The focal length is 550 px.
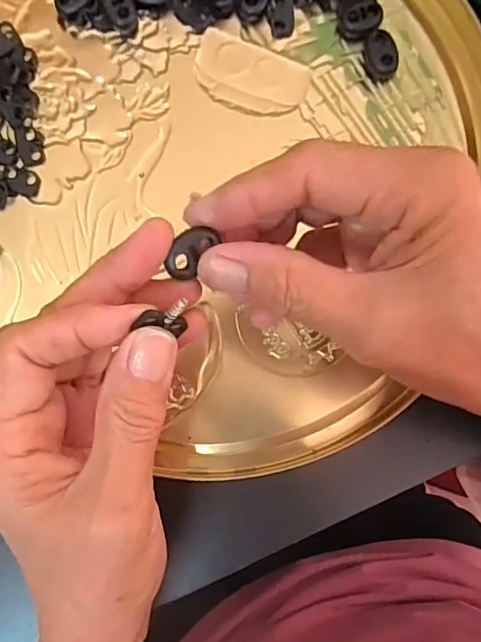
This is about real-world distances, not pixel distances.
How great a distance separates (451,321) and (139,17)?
23.2 centimetres

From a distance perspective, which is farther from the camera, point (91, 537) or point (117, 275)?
point (117, 275)

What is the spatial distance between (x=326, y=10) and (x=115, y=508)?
273mm

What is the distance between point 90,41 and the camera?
30.9 cm

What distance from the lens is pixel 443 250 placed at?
0.17 metres

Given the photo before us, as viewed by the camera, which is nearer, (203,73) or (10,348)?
(10,348)

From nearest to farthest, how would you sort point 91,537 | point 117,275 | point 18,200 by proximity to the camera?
point 91,537 → point 117,275 → point 18,200

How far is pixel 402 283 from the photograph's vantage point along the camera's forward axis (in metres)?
0.18

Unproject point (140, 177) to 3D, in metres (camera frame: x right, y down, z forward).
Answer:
(-0.050, -0.068, 0.296)

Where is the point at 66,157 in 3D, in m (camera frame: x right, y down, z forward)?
(-0.087, -0.078, 0.297)

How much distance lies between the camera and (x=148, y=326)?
0.18 metres

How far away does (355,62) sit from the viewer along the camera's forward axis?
1.022 ft

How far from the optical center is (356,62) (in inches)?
12.26

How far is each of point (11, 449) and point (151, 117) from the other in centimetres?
19.5

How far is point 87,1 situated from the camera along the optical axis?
0.30m

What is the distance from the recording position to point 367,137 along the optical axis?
1.013 feet

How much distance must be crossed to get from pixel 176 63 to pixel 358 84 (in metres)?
0.09

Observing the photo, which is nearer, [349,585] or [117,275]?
[117,275]

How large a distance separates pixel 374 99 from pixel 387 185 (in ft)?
0.51

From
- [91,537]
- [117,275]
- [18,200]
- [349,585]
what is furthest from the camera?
[349,585]

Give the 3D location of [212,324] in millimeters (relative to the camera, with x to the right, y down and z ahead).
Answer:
(-14, 4, 285)

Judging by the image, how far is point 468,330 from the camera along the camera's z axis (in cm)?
17.8

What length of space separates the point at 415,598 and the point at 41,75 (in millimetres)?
364
